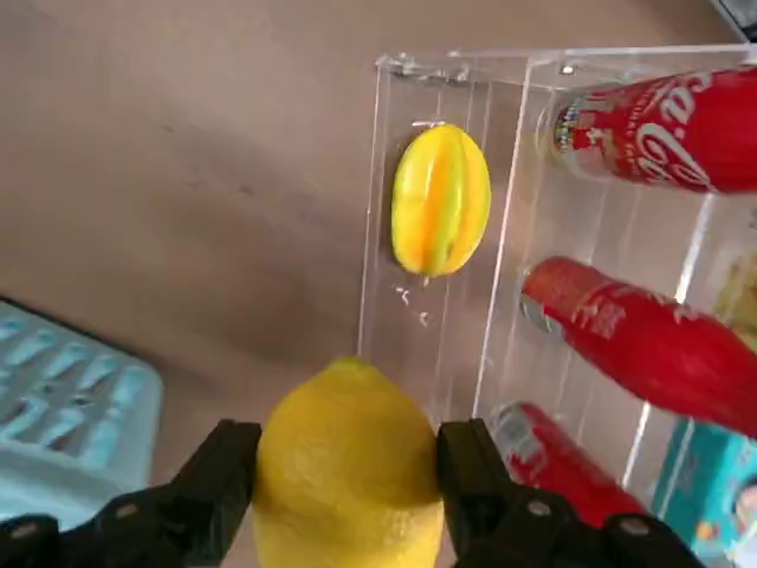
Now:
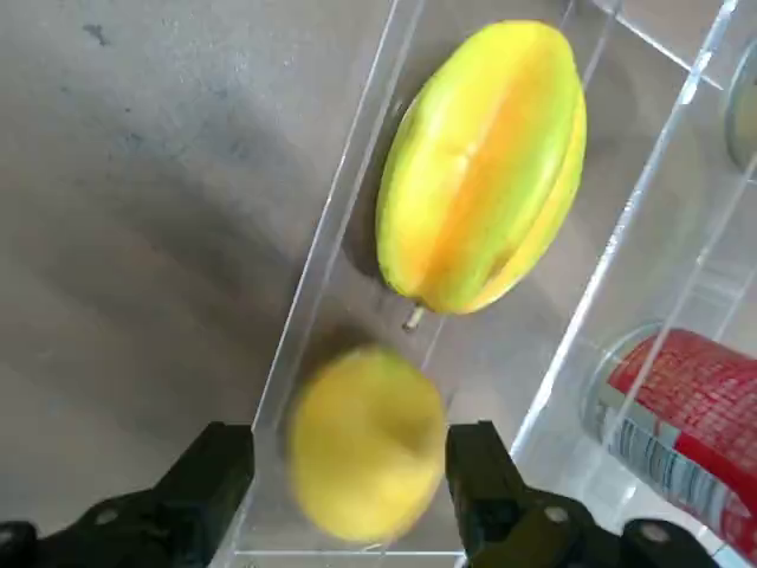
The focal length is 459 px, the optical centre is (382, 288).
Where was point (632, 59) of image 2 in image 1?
[521, 99]
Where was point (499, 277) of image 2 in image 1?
[454, 254]
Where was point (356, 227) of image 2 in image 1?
[385, 243]
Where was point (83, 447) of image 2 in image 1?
[279, 385]
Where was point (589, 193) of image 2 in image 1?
[519, 181]
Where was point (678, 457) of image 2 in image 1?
[546, 316]
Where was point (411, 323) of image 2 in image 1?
[424, 284]
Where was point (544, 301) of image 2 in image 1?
[511, 252]
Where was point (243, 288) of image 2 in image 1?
[336, 288]
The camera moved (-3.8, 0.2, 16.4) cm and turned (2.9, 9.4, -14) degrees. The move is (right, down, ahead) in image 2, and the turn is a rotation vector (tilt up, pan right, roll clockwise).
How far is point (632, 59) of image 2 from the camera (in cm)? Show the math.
In image 1: (521, 99)
Lens distortion: small
Corrected for the turn = (521, 99) rotated by (-2.9, -9.4, 14) degrees = (477, 160)
Shift in x = 477 - 632 = -155 px
Pixels from centre = 477 - 382 = 95 px
Depth = (focal length · move right - pixels from centre · move ahead) / shift = (459 · (-3.8) - 95 · 16.4) / (-155) = (-1744.2 - 1558) / (-155) = -3302.2 / (-155) = 21.3 cm
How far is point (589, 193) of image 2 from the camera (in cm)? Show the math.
In image 1: (519, 181)
Lens distortion: small
Corrected for the turn = (519, 181) rotated by (-2.9, -9.4, 14) degrees = (458, 234)
Shift in x = 458 - 589 = -131 px
Pixels from centre = 458 - 382 = 76 px
Depth = (focal length · move right - pixels from centre · move ahead) / shift = (459 · (-3.8) - 76 · 16.4) / (-131) = (-1744.2 - 1246.4) / (-131) = -2990.6 / (-131) = 22.8 cm
